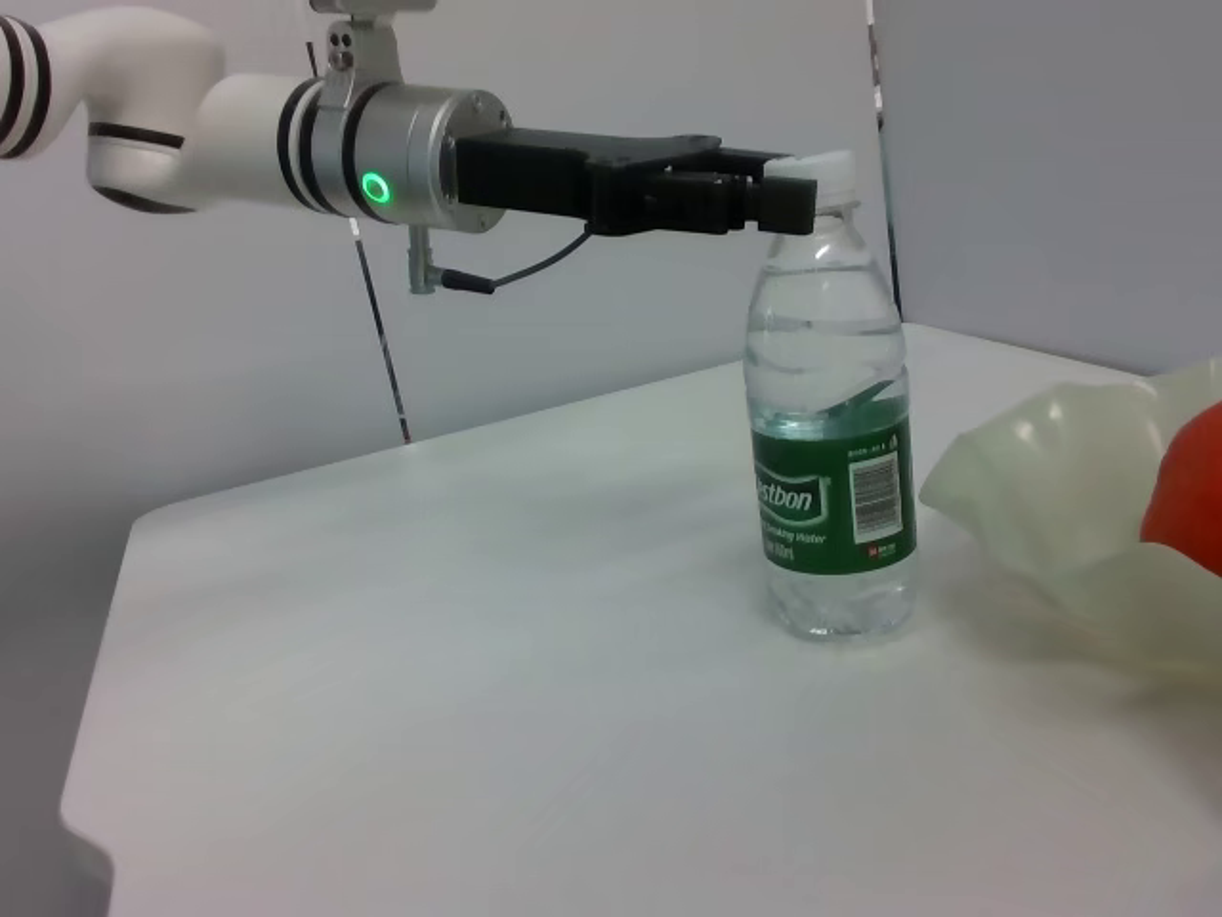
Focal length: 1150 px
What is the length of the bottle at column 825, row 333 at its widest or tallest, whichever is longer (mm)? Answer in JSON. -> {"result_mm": 175}
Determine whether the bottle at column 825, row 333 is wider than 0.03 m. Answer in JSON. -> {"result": true}
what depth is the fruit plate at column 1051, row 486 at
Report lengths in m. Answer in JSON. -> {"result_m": 0.484}
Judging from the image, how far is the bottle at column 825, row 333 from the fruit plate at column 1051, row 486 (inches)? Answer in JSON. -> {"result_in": 5.8}
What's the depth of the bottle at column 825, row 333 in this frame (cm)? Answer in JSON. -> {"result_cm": 40.0}
